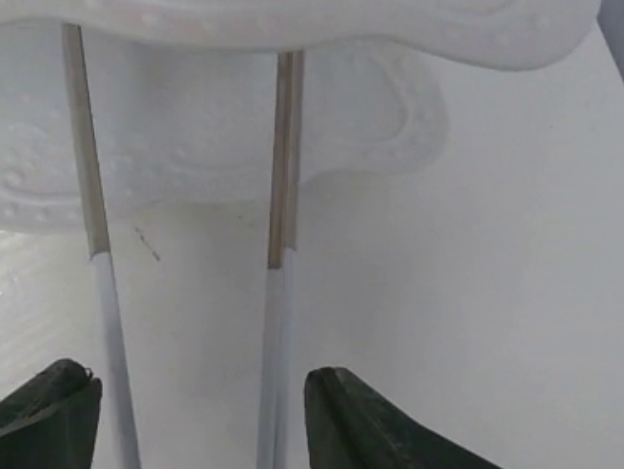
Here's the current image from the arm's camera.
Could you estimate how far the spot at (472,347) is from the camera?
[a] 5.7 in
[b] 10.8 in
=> b
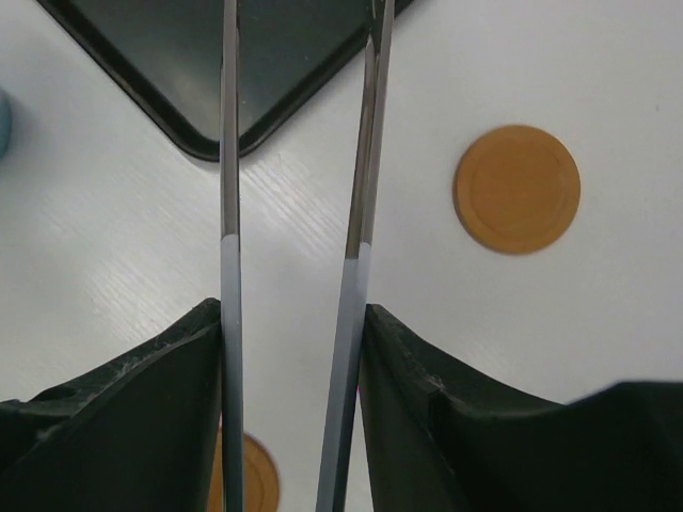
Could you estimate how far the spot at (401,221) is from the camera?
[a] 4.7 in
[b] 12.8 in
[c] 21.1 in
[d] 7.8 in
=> b
